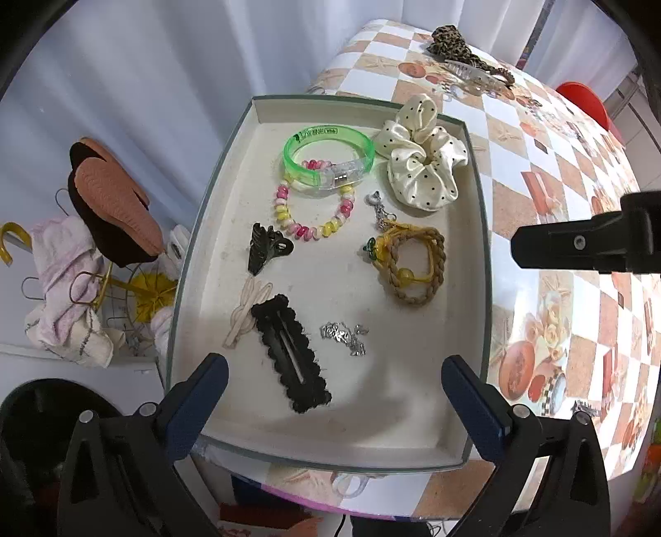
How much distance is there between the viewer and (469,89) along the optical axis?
10.06 inches

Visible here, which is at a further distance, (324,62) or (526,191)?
(324,62)

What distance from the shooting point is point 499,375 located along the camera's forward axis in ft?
0.553

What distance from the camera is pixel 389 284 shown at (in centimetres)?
18.1

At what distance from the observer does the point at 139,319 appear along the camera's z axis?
26.15 inches

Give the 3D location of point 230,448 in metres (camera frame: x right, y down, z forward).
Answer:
(-0.066, 0.107, 0.129)

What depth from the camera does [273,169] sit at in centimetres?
20.8

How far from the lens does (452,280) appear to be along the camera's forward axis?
0.183m

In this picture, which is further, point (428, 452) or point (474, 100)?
point (474, 100)

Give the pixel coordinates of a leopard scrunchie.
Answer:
[452, 46]

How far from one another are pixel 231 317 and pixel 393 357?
0.398ft

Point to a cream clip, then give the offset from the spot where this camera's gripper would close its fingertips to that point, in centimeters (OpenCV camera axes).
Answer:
(245, 314), offset (-6.3, -1.1, 4.5)

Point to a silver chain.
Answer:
(345, 337)

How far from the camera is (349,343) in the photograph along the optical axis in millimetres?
172

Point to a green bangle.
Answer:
(329, 159)

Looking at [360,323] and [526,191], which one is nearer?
[360,323]

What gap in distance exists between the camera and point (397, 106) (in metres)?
0.192

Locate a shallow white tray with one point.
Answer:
(413, 438)

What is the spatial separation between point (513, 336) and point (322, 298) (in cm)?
16.6

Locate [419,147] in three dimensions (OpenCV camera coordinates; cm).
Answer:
(7.3, -11.3, 18.5)

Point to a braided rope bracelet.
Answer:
(415,264)

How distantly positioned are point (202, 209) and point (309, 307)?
0.108 m

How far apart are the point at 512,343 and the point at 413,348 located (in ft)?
0.314
